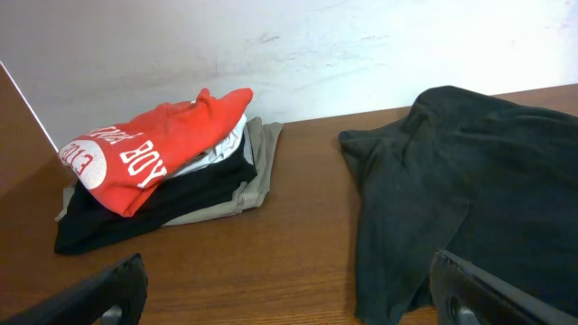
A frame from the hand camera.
> gripper pushed 10 centimetres where it points... still short of the beige garment at (x=249, y=194)?
yes
> how much left or right till im lined up with the cloth at (x=464, y=171)
A rough figure will do. Answer in a sentence.
The lateral shift required before the jaws line up with the cloth at (x=464, y=171) is 24 centimetres right.
> how far left-right is the beige garment at (x=249, y=194) relative to the hand
A rough figure will do. Answer in a sentence.
Seen from the wrist camera, the beige garment at (x=249, y=194) is offset from the fingertips by 5 centimetres left.
